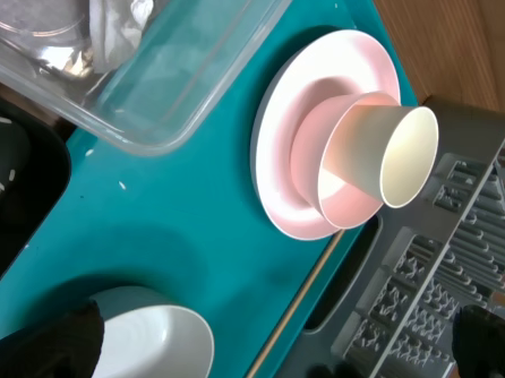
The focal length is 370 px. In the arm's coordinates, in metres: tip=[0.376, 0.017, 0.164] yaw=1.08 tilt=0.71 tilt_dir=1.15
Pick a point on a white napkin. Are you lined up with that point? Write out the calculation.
White napkin: at (121, 1)
Where the gripper would land if it went straight down: (87, 155)
Error right in the picture ≈ 0.018 m
Error up in the picture ≈ 0.080 m
Picture right, in the arm's axes = (cos(yaw), sin(yaw)) = (cos(1.08), sin(1.08)) = (0.471, 0.882)
Picture up, in the arm's axes = (-sin(yaw), cos(yaw)) = (-0.882, 0.471)
Move = error right × picture right + error up × picture up = 0.018 × (0.471, 0.882) + 0.080 × (-0.882, 0.471) = (-0.062, 0.054) m
New position = tip + move = (0.376, 0.017) + (-0.062, 0.054) = (0.314, 0.071) m
Distance to move = √((-0.062)² + 0.054²) = 0.082 m
Lined up (within 0.02 m)? 0.082 ≥ 0.02, so no
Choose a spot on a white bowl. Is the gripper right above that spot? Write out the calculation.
White bowl: at (156, 357)
Where the gripper would land if it went straight down: (87, 155)
Error right in the picture ≈ 0.017 m
Error up in the picture ≈ -0.168 m
Picture right, in the arm's axes = (cos(yaw), sin(yaw)) = (cos(1.08), sin(1.08)) = (0.471, 0.882)
Picture up, in the arm's axes = (-sin(yaw), cos(yaw)) = (-0.882, 0.471)
Move = error right × picture right + error up × picture up = 0.017 × (0.471, 0.882) + (-0.168) × (-0.882, 0.471) = (0.156, -0.064) m
New position = tip + move = (0.376, 0.017) + (0.156, -0.064) = (0.532, -0.047) m
Distance to move = √(0.156² + (-0.064)²) = 0.169 m
Lined up (within 0.02 m)? 0.169 ≥ 0.02, so no
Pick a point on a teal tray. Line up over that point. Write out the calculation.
Teal tray: at (173, 234)
Where the gripper would land if it went straight down: (87, 155)
Error right in the picture ≈ 0.047 m
Error up in the picture ≈ -0.071 m
Picture right, in the arm's axes = (cos(yaw), sin(yaw)) = (cos(1.08), sin(1.08)) = (0.471, 0.882)
Picture up, in the arm's axes = (-sin(yaw), cos(yaw)) = (-0.882, 0.471)
Move = error right × picture right + error up × picture up = 0.047 × (0.471, 0.882) + (-0.071) × (-0.882, 0.471) = (0.085, 0.008) m
New position = tip + move = (0.376, 0.017) + (0.085, 0.008) = (0.461, 0.025) m
Distance to move = √(0.085² + 0.008²) = 0.085 m
Lined up to begin with (within 0.02 m)? 0.085 ≥ 0.02, so no
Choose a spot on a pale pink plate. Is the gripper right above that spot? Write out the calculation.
Pale pink plate: at (342, 65)
Where the gripper would land if it went straight down: (87, 155)
Error right in the picture ≈ 0.204 m
Error up in the picture ≈ 0.041 m
Picture right, in the arm's axes = (cos(yaw), sin(yaw)) = (cos(1.08), sin(1.08)) = (0.471, 0.882)
Picture up, in the arm's axes = (-sin(yaw), cos(yaw)) = (-0.882, 0.471)
Move = error right × picture right + error up × picture up = 0.204 × (0.471, 0.882) + 0.041 × (-0.882, 0.471) = (0.060, 0.199) m
New position = tip + move = (0.376, 0.017) + (0.060, 0.199) = (0.436, 0.216) m
Distance to move = √(0.060² + 0.199²) = 0.208 m
Lined up (within 0.02 m)? 0.208 ≥ 0.02, so no
